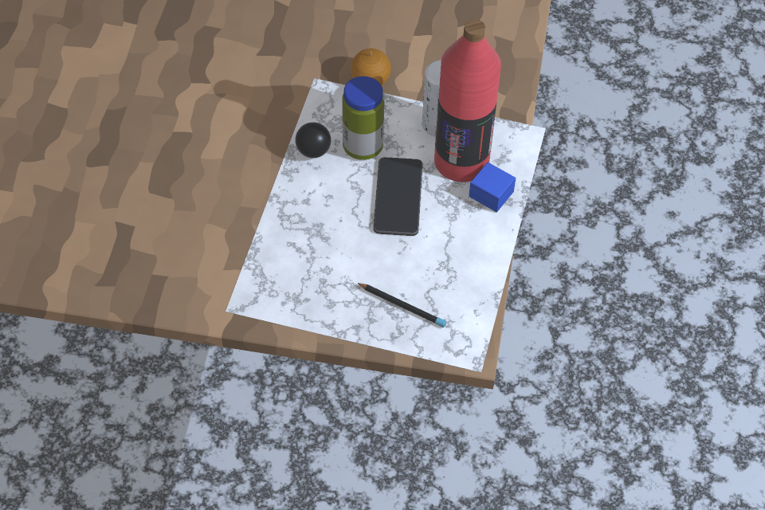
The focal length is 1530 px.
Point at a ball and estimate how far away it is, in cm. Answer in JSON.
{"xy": [312, 139], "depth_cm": 238.5}
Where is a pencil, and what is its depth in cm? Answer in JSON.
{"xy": [404, 304], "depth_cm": 226.8}
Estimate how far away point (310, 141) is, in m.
2.386
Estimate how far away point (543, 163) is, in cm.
322.4
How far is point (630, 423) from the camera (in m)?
2.886
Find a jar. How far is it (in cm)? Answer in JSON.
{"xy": [362, 118], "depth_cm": 233.5}
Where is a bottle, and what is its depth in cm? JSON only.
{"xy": [466, 104], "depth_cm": 225.0}
